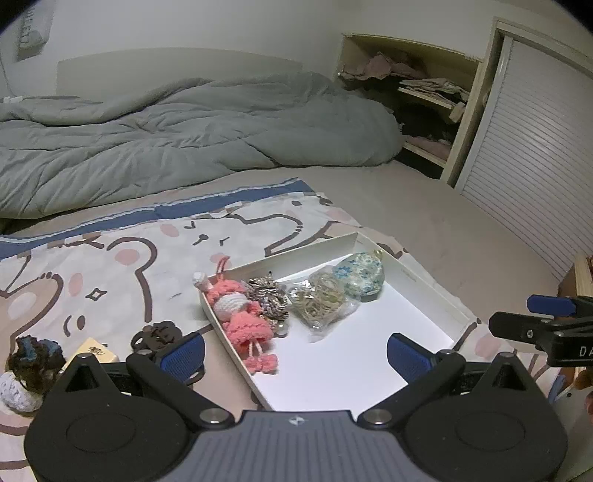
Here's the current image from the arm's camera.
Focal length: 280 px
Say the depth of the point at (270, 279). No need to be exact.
The depth at the point at (270, 279) is 40 centimetres.

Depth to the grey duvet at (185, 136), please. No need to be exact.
The depth at the grey duvet at (185, 136) is 66 centimetres.

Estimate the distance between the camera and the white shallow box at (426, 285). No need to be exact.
The distance between the camera and the white shallow box at (426, 285) comes out to 42 centimetres.

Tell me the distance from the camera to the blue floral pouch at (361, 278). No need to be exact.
Seen from the camera, the blue floral pouch at (361, 278) lies at a depth of 43 centimetres.

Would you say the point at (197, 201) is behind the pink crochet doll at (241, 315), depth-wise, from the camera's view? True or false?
True.

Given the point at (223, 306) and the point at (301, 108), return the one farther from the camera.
Between the point at (223, 306) and the point at (301, 108), the one lying at greater depth is the point at (301, 108).

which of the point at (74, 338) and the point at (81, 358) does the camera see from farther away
Of the point at (74, 338) and the point at (81, 358), the one farther from the camera is the point at (74, 338).

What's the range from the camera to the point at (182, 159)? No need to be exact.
The point at (182, 159) appears at a camera distance of 65 centimetres.

